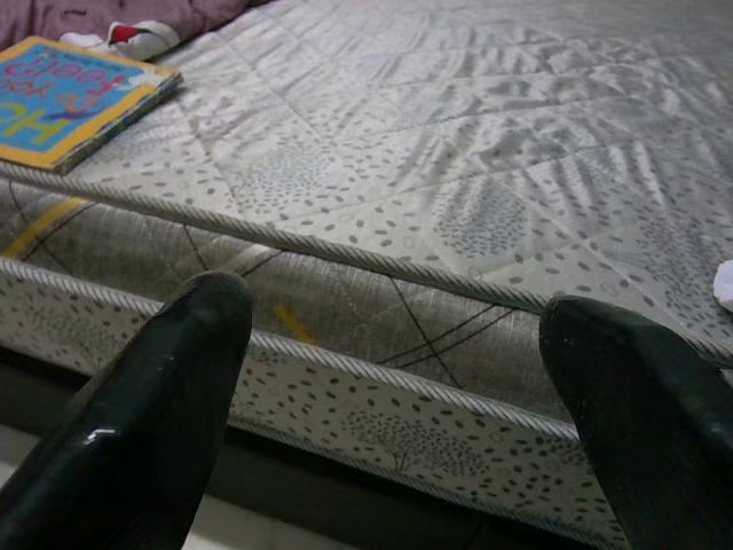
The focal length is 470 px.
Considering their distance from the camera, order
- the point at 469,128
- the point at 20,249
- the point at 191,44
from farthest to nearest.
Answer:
1. the point at 191,44
2. the point at 469,128
3. the point at 20,249

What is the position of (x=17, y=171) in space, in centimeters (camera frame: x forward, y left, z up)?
(33.5, 25.5, 7.6)

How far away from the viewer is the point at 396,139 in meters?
0.42

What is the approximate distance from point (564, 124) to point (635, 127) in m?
0.08

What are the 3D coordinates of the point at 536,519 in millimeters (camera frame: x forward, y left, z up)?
(365, -132, -193)

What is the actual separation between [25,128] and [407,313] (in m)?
0.34

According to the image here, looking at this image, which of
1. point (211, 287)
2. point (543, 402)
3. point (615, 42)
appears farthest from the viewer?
point (615, 42)

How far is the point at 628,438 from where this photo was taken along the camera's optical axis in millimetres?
70

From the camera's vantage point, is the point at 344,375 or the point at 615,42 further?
the point at 615,42

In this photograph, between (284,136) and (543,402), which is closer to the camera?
(543,402)

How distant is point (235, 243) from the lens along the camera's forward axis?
1.004ft

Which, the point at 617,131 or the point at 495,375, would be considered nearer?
the point at 495,375

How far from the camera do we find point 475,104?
48.8 centimetres

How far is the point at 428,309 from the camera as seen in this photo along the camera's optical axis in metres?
0.28

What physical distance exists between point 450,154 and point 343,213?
0.13 metres

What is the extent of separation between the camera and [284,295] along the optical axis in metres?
0.30

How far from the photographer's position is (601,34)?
2.432 ft

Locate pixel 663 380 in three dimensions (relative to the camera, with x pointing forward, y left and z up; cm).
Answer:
(6.3, -4.0, -1.4)

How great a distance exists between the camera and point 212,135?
40.5cm

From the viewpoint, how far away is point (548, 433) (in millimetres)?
284

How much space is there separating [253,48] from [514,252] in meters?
0.45

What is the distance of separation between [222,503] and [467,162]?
1.555 feet
